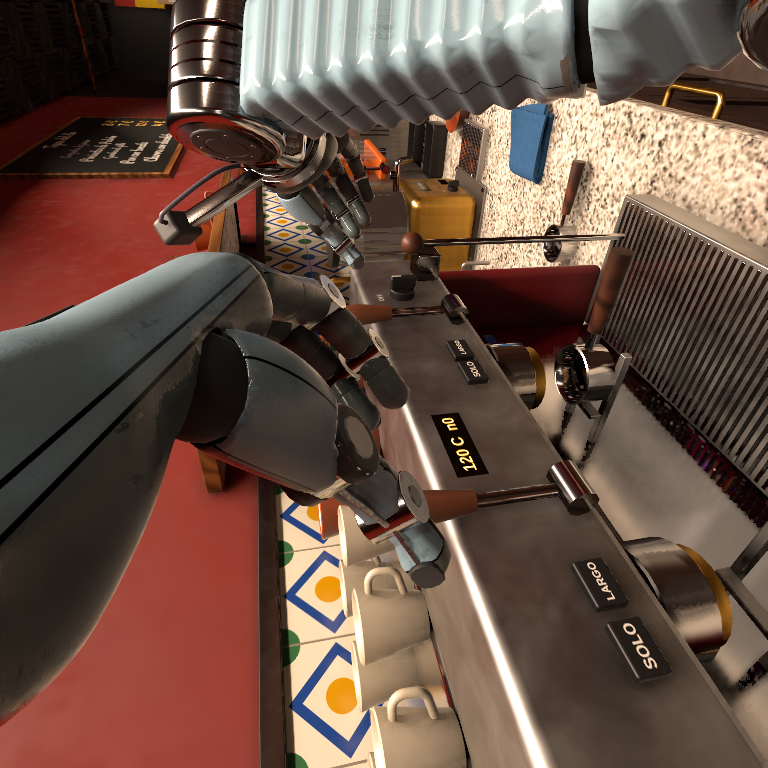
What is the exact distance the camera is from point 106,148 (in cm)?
282.7

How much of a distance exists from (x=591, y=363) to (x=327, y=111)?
0.408 meters

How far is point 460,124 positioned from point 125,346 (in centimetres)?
152.0

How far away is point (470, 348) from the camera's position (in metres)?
0.533

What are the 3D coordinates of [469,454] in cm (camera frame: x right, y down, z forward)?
(6.9, 5.7, 40.3)

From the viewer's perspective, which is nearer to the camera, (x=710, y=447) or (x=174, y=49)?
(x=174, y=49)

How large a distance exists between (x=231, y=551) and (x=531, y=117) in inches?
39.85

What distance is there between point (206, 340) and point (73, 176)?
2.893 metres

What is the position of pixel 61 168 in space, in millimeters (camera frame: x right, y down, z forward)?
(-1602, -1070, 2461)

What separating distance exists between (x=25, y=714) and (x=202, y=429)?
764 mm

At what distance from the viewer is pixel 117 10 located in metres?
5.838

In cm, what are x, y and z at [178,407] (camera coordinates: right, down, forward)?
(-3.7, 0.4, 9.0)

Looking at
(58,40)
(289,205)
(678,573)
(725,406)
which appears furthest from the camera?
(58,40)

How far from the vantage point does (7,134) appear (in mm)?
3085

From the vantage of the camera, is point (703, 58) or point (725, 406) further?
point (725, 406)

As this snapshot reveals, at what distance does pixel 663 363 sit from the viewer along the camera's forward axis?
0.685m

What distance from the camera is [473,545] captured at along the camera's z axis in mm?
334

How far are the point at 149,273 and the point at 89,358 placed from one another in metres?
0.050

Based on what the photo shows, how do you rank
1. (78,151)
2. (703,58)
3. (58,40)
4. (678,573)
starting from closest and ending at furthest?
(703,58) < (678,573) < (78,151) < (58,40)

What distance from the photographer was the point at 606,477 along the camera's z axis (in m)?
0.568

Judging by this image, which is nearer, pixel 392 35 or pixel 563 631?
pixel 392 35

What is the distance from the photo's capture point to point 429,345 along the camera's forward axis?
21.01 inches

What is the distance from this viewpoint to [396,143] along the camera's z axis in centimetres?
199.7
